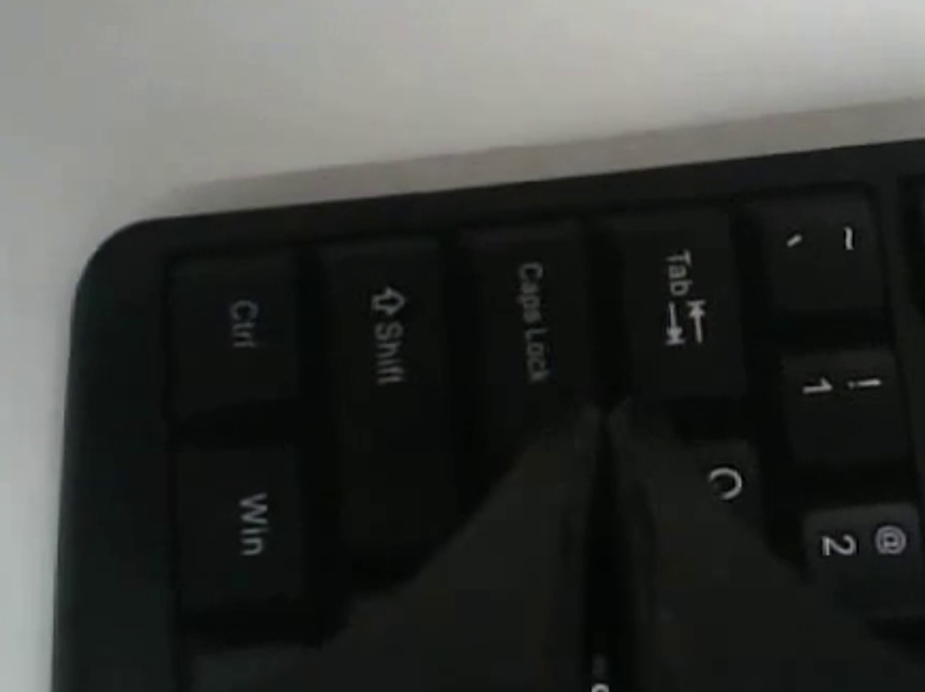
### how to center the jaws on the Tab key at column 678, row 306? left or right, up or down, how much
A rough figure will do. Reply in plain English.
In the wrist camera view, aligning the jaws with the Tab key at column 678, row 306 takes a move of 10 mm right and 18 mm up.

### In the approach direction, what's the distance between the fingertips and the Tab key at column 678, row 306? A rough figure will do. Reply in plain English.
Ignoring sideways offset, the Tab key at column 678, row 306 is ahead of the fingertips along the tool axis by 22 mm.

